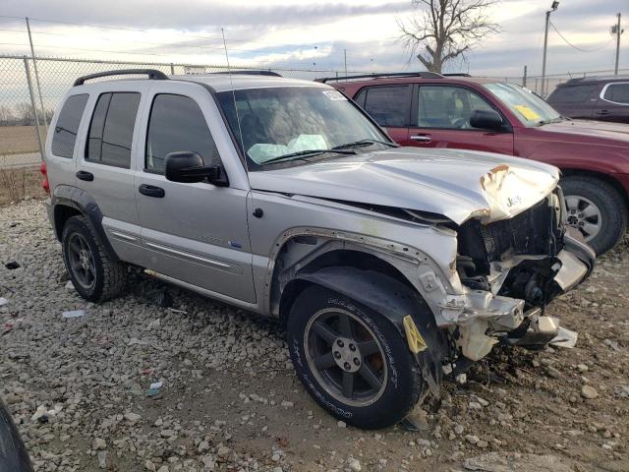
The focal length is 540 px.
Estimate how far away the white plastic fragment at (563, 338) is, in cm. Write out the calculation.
Edge pixels: (554, 337), (575, 345)
Actual size ~ 16.4 cm
Size in the image = sqrt((575 - 554)**2 + (345 - 337)**2) = 22 px
Depth = focal length * actual size / size in the image = 540 * 16.4 / 22 = 402.5 cm
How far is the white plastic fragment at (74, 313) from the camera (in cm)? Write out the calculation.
Edge pixels: (61, 315), (85, 312)
Actual size ~ 21.0 cm
Size in the image = sqrt((85 - 61)**2 + (315 - 312)**2) = 24 px
Depth = focal length * actual size / size in the image = 540 * 21.0 / 24 = 472.5 cm
